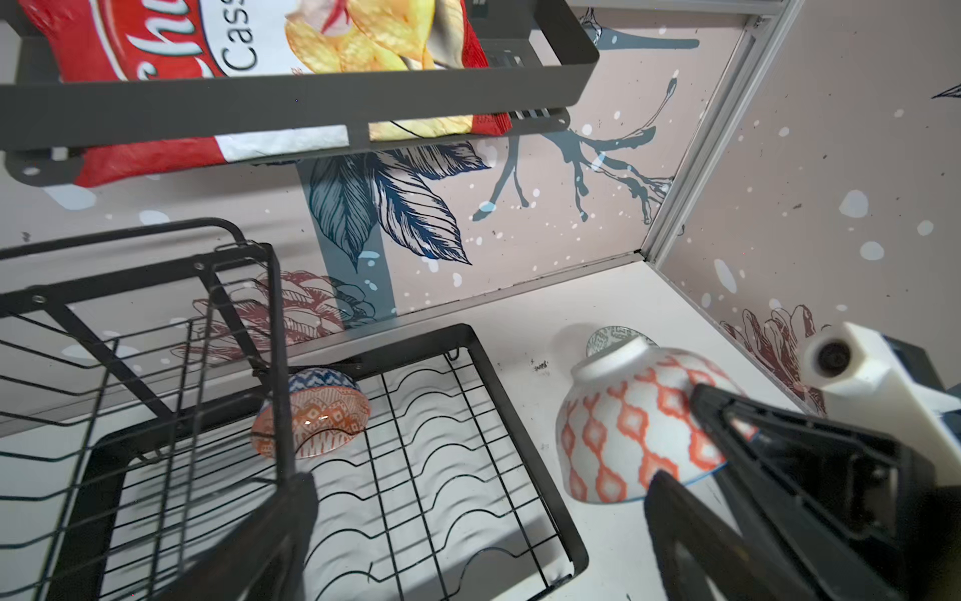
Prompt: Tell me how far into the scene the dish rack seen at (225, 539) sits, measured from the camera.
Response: 7.0 centimeters

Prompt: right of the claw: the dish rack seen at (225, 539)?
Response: no

